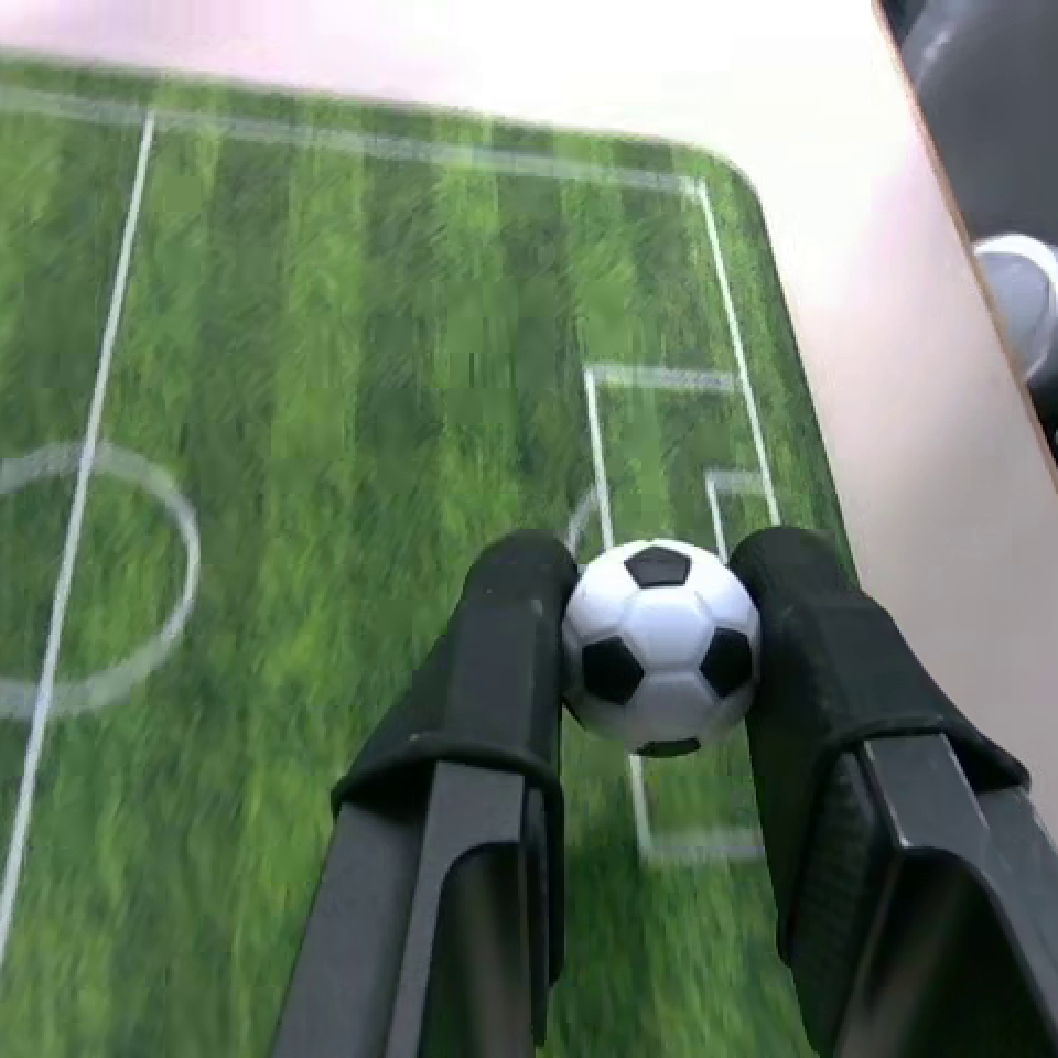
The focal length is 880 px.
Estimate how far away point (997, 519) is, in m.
0.156
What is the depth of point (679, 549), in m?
0.091
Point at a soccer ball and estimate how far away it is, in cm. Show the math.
Position in the image: (660, 618)
Endpoints: (660, 541), (660, 754)
Span in the image = 754 − 541 = 213 px
True span ≈ 2.2 cm
Depth = focal length × true span ÷ span in the image = 880 × 2.2 ÷ 213 = 9.1 cm
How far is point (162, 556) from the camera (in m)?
0.125
